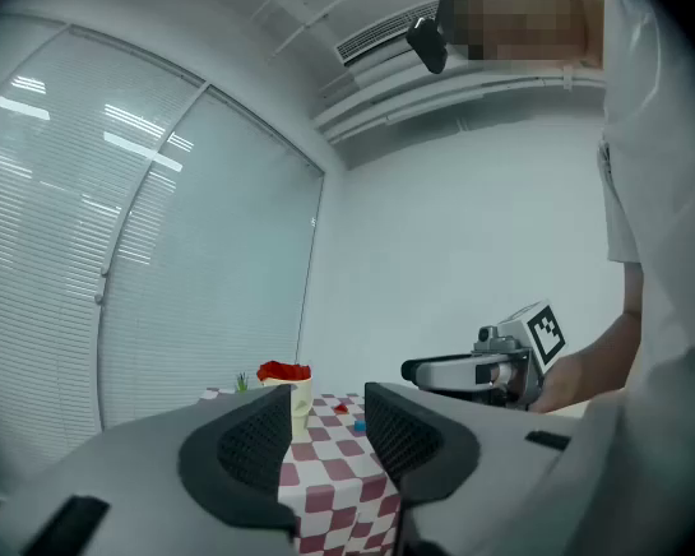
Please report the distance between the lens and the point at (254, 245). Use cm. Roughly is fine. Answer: 99 cm
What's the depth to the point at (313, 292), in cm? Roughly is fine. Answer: 131 cm
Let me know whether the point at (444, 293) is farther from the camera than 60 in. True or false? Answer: False
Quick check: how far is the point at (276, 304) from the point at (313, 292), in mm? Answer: 297 mm
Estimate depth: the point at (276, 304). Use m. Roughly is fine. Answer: 1.08 m
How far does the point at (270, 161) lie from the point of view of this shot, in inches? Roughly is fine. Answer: 43 in
